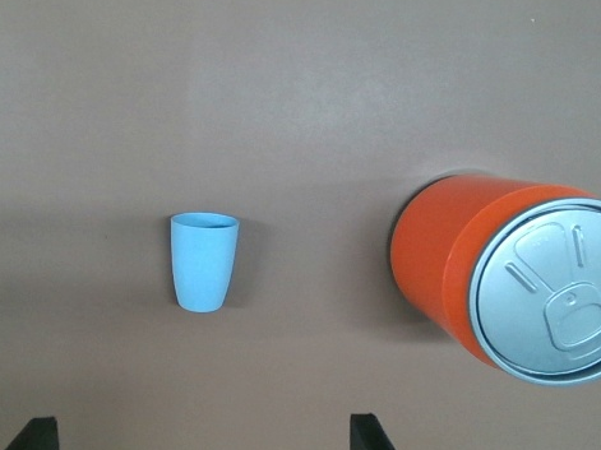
Is the cup lost if only the left half of the frame is kept? no
The cup would fall on which page of a book spread, right or left, if the image is printed as-is? left
